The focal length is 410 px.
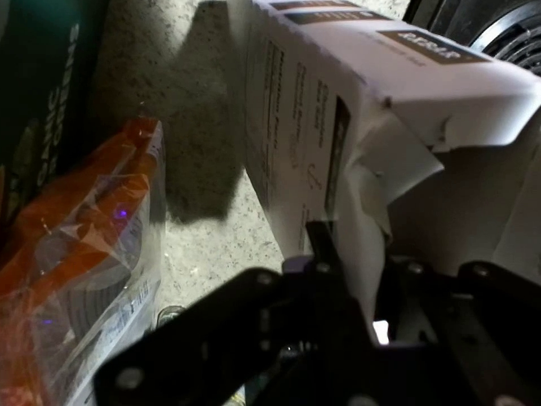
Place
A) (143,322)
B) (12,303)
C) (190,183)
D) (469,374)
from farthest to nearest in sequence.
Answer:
(190,183), (143,322), (12,303), (469,374)

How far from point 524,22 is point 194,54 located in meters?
0.329

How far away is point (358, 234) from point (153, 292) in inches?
12.93

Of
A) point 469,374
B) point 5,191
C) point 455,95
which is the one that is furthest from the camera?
point 5,191

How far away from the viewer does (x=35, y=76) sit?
0.798 feet

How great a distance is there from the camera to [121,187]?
1.120 ft

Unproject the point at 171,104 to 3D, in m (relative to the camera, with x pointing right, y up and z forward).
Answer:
(-0.110, 0.110, 0.456)

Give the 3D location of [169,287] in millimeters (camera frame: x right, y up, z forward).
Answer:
(-146, -122, 596)

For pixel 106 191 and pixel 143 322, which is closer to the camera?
pixel 106 191

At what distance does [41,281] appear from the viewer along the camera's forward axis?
0.231 metres

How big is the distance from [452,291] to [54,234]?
0.243 meters

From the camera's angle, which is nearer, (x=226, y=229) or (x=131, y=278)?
(x=131, y=278)

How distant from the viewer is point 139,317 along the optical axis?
0.387 metres

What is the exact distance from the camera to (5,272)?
0.216 metres

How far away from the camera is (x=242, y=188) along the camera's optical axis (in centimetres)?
52.3

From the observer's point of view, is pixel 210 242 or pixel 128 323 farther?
pixel 210 242

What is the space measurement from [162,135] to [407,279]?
14.68 inches

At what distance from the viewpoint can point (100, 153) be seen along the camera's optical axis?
0.393m

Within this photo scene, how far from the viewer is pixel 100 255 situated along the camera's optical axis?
0.910 ft

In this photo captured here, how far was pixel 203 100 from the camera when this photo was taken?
0.458m

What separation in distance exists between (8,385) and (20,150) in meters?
0.138

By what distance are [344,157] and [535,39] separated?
1.308 feet

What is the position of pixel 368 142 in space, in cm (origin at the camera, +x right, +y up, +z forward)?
(3.0, 1.8, 12.8)
